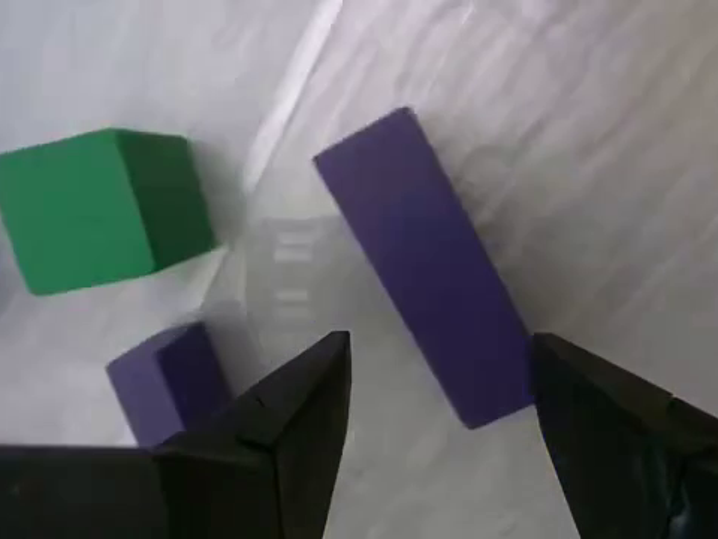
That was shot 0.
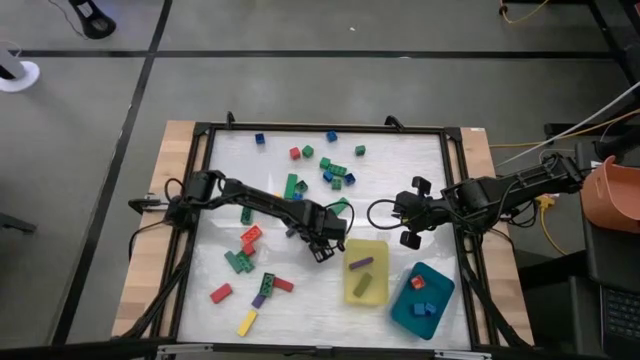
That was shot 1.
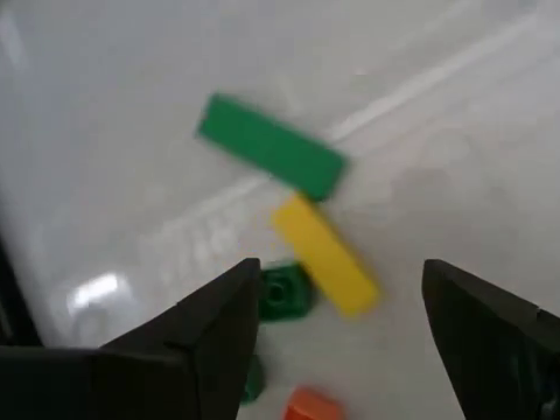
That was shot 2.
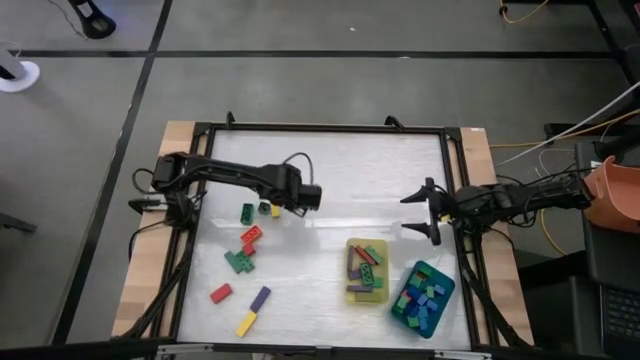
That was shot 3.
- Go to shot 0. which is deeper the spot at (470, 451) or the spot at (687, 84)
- The spot at (470, 451).
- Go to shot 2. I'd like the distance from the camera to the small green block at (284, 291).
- 0.219 metres.
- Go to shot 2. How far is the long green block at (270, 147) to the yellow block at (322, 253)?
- 0.069 metres.
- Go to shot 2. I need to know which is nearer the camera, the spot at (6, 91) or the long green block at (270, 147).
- The long green block at (270, 147).
